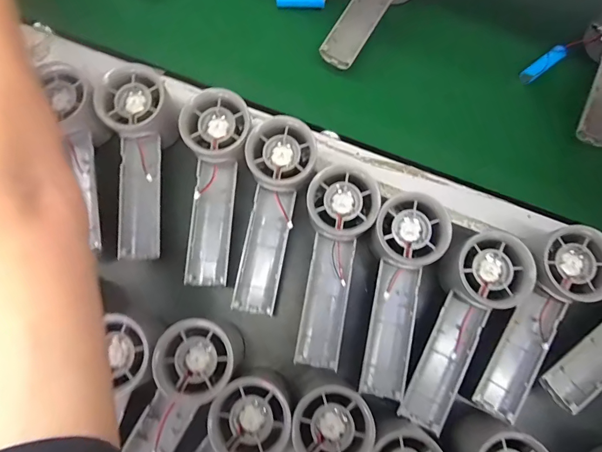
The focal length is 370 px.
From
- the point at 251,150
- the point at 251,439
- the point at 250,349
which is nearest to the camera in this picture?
the point at 251,439

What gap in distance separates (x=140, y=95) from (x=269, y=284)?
19.5 centimetres

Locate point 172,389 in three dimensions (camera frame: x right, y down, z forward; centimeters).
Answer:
(-9.2, 11.8, 27.0)

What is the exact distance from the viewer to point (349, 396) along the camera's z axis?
26.9 cm

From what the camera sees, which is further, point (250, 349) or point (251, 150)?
point (250, 349)

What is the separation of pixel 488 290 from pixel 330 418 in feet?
0.505

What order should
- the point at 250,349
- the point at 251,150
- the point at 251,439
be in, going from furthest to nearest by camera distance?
the point at 250,349 > the point at 251,150 > the point at 251,439

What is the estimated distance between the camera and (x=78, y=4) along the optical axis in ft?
1.347

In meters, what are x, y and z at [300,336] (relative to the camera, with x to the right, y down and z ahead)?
(0.000, 0.088, 0.298)

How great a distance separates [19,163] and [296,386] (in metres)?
0.251

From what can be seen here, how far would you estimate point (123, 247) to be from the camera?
314 millimetres

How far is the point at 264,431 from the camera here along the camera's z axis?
27.1cm

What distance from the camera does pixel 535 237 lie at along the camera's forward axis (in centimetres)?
33.6

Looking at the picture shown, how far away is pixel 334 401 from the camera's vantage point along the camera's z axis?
27.1 centimetres

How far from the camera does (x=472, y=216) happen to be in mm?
346

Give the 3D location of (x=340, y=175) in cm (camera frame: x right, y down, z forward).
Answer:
(3.3, -4.1, 30.5)

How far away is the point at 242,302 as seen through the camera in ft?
1.009

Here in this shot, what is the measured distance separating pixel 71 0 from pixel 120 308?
0.338m

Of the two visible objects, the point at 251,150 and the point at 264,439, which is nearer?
the point at 264,439

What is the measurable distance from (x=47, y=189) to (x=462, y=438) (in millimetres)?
332

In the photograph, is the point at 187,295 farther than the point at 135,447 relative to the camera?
Yes

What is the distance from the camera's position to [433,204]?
0.962ft

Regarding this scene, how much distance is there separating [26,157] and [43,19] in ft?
0.942
